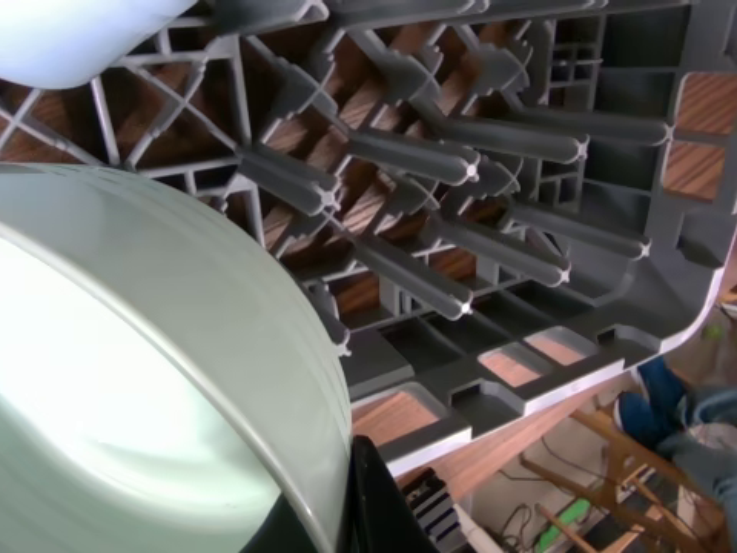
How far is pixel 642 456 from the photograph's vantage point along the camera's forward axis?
1.569m

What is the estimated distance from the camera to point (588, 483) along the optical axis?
2.158 metres

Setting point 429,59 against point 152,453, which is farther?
point 429,59

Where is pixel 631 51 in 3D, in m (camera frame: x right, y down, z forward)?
(0.142, -0.122, 0.277)

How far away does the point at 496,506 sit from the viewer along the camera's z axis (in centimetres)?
208.6

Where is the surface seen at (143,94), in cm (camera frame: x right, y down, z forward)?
(-8.6, -7.0, 18.5)

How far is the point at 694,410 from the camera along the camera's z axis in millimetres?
1563

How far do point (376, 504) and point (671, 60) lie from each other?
0.953ft

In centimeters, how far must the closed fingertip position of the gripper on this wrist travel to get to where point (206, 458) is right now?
4.8

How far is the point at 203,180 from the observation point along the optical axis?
0.206m

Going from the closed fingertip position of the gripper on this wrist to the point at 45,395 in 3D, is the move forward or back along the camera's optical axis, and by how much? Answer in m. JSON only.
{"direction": "forward", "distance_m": 0.024}

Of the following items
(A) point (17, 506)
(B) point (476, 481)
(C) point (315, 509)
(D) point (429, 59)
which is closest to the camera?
(C) point (315, 509)

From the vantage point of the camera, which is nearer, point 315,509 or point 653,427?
point 315,509

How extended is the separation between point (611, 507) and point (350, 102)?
214.3 cm

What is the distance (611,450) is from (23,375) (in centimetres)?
186.1

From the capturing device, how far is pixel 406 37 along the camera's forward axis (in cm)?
22.9

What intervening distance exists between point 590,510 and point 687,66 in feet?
8.839

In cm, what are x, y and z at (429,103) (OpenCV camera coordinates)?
(2.9, -8.5, 24.6)

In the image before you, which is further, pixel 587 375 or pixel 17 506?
pixel 587 375

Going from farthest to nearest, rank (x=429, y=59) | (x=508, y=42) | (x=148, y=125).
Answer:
(x=508, y=42) → (x=429, y=59) → (x=148, y=125)

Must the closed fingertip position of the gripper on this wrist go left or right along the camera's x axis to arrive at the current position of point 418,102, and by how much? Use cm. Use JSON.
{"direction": "right", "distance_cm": 3.0}

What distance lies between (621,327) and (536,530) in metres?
2.440

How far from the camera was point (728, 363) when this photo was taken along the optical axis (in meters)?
2.405

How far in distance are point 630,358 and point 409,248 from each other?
0.413 feet

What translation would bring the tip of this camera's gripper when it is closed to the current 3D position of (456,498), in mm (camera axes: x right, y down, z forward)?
(75, 142, 305)

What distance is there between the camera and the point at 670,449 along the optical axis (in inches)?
59.54

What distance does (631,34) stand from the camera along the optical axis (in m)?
0.274
